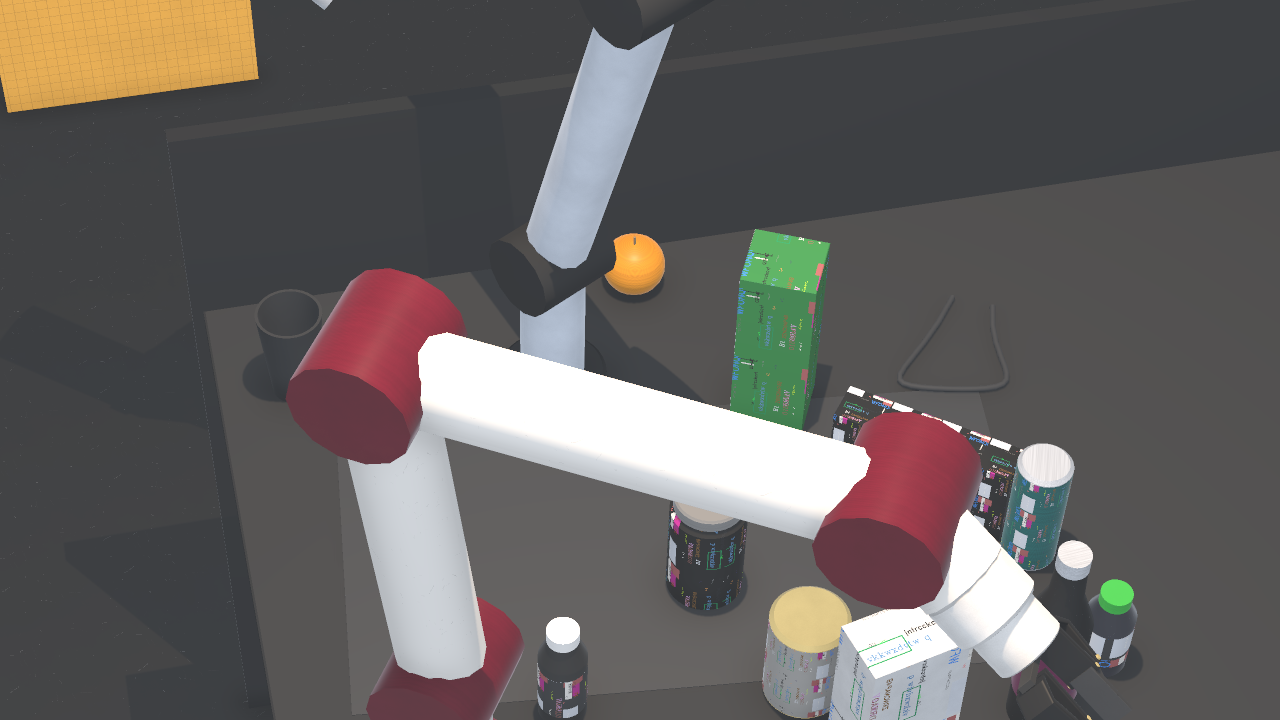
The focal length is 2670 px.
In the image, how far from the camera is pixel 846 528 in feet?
6.324

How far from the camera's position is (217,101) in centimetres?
423.9

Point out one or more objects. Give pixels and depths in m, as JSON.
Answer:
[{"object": "bottle", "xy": [1113, 625], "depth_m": 2.431}]

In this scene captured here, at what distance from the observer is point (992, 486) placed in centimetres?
253.6

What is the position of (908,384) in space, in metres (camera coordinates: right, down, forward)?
(0.273, 0.025, 2.715)

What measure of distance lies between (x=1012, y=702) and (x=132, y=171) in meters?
2.120

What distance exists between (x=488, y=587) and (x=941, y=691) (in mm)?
458

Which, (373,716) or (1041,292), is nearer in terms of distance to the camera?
(373,716)

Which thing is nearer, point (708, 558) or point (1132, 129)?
point (708, 558)

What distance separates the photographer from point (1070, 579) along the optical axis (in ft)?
7.513

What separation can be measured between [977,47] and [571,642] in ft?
2.961

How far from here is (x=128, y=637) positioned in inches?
139.27

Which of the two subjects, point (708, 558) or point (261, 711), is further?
point (261, 711)

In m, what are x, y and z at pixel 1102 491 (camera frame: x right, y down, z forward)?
(0.456, 0.130, 2.635)

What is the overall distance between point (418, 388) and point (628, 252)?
32.78 inches

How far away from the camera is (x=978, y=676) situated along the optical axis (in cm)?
248.2

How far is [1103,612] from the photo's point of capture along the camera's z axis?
2.431m

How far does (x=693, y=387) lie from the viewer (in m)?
2.713
